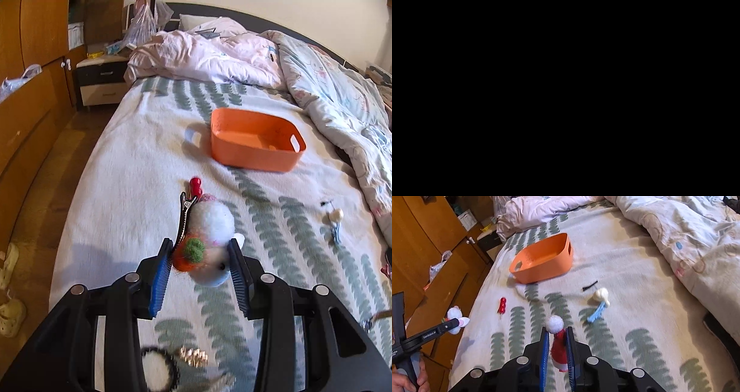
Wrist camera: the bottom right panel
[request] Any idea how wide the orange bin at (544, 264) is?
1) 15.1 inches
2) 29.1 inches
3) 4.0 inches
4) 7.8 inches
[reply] 4) 7.8 inches
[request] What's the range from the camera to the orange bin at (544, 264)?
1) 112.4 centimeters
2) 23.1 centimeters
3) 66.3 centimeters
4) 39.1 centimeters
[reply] 4) 39.1 centimeters
